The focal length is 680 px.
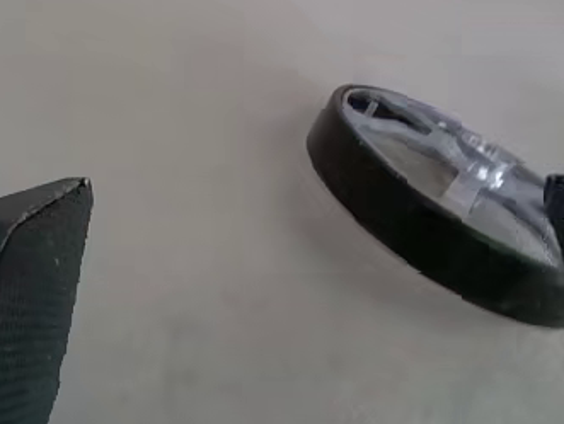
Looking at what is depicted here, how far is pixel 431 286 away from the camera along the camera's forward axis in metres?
0.191

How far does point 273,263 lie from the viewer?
6.82 inches

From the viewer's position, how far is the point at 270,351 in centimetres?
15.5

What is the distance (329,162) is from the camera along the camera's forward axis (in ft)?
0.607

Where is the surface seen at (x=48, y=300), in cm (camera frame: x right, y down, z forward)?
(-2.9, 1.1, 8.5)

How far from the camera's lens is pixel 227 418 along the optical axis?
14.0 centimetres

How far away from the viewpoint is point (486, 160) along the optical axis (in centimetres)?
20.8

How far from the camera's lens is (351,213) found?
18.1 centimetres

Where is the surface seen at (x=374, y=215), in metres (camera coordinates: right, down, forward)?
(0.023, 0.001, 0.176)

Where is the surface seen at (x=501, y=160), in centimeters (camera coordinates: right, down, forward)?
(6.8, -1.6, 21.1)

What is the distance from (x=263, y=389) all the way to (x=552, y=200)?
0.246ft

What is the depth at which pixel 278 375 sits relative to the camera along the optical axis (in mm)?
152

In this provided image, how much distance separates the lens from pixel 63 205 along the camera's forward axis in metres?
0.090
